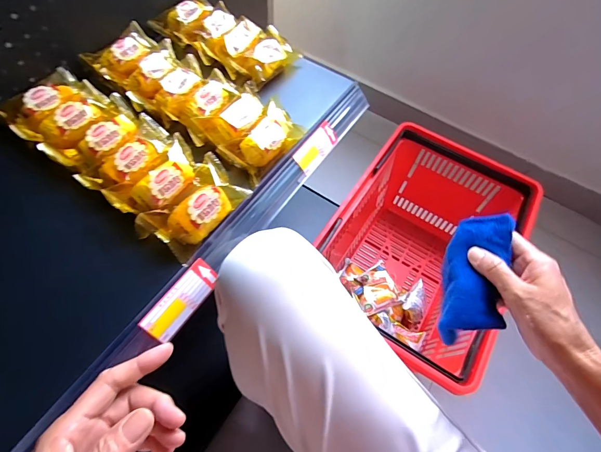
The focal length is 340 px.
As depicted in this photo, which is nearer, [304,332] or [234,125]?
[304,332]

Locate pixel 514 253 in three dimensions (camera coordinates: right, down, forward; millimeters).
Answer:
(227, 29, 357)

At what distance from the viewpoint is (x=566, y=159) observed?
38.59 inches

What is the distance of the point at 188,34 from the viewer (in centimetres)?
55.5

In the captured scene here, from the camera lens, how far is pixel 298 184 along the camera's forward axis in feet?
1.60

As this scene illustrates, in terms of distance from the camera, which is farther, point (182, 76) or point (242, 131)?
point (182, 76)

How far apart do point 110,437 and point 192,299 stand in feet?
0.59

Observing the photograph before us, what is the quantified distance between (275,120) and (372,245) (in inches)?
20.49

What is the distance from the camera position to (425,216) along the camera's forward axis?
896mm

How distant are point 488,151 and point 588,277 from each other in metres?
0.46

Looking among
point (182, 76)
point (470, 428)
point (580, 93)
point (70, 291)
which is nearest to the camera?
point (182, 76)

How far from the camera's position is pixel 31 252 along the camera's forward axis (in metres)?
0.53

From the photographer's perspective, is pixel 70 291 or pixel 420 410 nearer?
pixel 420 410

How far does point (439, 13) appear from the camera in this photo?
3.293 ft

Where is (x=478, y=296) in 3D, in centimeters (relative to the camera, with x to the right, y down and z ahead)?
(18.2, 7.2, 34.5)

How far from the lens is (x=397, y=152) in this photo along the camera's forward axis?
0.80m

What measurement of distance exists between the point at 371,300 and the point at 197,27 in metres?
0.59

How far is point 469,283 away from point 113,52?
1.872 feet

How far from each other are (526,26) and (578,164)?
41.3 centimetres

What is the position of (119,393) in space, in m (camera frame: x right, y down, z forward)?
(-0.146, 0.135, 0.272)

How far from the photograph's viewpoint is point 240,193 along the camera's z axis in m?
0.43

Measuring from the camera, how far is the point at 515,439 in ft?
2.17

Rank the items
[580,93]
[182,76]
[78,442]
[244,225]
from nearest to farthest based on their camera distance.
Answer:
[78,442]
[244,225]
[182,76]
[580,93]
